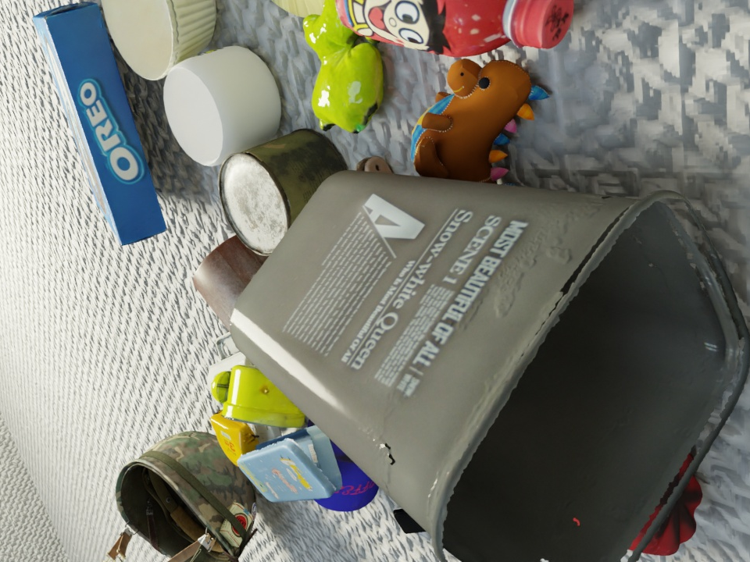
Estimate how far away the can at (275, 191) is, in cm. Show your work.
Edge pixels: (325, 135), (236, 235)
Physical size ≈ 11.4 cm
Size in pixels = √((325 - 236)² + (235 - 135)²) = 134 px
Focal length ≈ 720 px
Distance = focal length · physical size / size in pixels = 720 · 11.4 / 134 = 61.3 cm
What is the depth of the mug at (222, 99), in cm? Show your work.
Edge pixels: (170, 128), (274, 77)
Physical size ≈ 10.3 cm
Size in pixels = √((274 - 170)² + (128 - 77)²) = 116 px
Distance = focal length · physical size / size in pixels = 720 · 10.3 / 116 = 63.9 cm
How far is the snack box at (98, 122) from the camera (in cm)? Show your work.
Edge pixels: (62, 6), (140, 241)
Physical size ≈ 27.2 cm
Size in pixels = √((140 - 62)² + (241 - 6)²) = 248 px
Distance = focal length · physical size / size in pixels = 720 · 27.2 / 248 = 79.0 cm
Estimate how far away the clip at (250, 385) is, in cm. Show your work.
Edge pixels: (216, 338), (298, 429)
Physical size ≈ 14.3 cm
Size in pixels = √((298 - 216)² + (429 - 338)²) = 122 px
Distance = focal length · physical size / size in pixels = 720 · 14.3 / 122 = 84.4 cm
